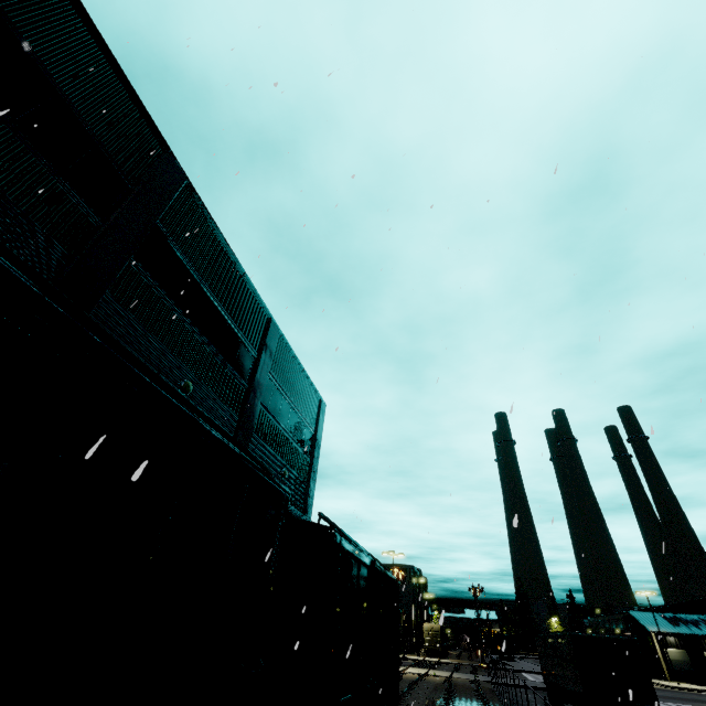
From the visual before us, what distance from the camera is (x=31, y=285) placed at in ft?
8.66

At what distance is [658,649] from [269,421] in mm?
68542

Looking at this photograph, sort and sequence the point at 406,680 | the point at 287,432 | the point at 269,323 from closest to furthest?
the point at 269,323, the point at 287,432, the point at 406,680

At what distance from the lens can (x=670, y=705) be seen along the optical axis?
94.0 feet

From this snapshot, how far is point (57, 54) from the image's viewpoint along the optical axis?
8.41 metres

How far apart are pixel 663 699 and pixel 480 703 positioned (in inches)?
1010

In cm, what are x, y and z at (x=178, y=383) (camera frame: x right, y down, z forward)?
(-555, 96, 1120)

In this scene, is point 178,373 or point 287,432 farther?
point 287,432

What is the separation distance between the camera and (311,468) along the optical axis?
20.8 meters

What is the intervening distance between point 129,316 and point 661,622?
79291mm

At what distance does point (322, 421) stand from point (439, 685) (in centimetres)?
2236

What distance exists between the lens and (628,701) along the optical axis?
14.4 m

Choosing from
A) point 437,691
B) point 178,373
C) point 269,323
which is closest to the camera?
point 178,373

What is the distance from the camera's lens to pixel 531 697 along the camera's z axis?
27.6m

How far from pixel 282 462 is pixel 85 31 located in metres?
16.7

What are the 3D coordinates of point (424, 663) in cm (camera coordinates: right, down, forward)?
(906, 3956, 4497)

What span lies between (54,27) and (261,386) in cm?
1234

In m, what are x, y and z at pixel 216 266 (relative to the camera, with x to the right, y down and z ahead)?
(-5.34, -3.40, 13.84)

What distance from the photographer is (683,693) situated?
126 feet

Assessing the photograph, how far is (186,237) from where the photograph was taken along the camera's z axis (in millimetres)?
12289

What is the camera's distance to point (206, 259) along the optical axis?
1327cm

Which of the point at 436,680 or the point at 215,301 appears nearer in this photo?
the point at 215,301

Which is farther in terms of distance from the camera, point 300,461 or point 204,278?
point 300,461
